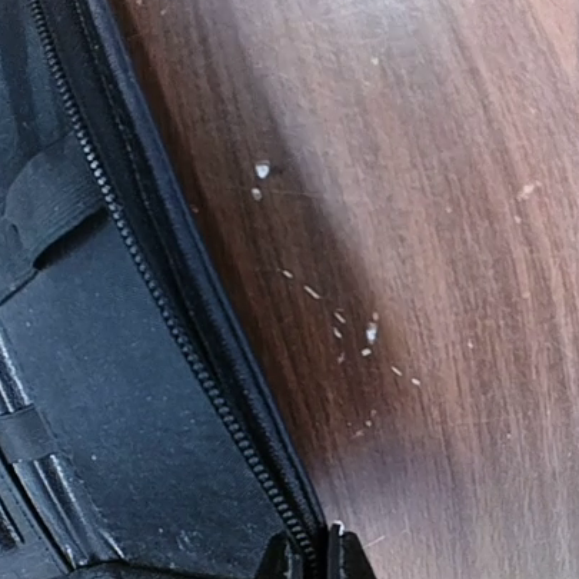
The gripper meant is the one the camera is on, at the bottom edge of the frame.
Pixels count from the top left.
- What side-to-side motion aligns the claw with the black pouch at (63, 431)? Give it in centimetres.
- 7.8cm left
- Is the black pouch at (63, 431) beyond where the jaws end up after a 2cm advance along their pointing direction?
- Yes
